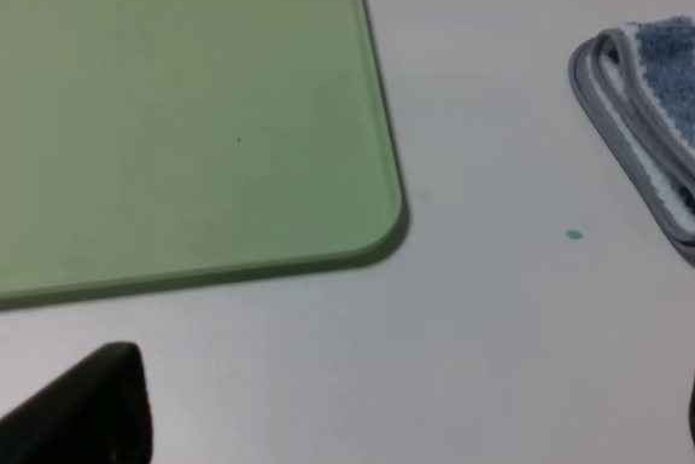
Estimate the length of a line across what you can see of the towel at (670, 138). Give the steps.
Actual span ≈ 13.0 cm
Opposite edges: (670, 18), (670, 241)
Span in the image = 241 - 18 = 223 px
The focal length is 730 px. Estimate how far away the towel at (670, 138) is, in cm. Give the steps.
Depth = focal length * actual span / span in the image = 730 * 13.0 / 223 = 42.6 cm
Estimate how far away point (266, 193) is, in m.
0.401
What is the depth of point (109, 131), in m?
0.416
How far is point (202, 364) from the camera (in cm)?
35.5
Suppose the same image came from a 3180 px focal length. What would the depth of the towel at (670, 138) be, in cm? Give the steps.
Depth = focal length * actual span / span in the image = 3180 * 13.0 / 223 = 185.4 cm
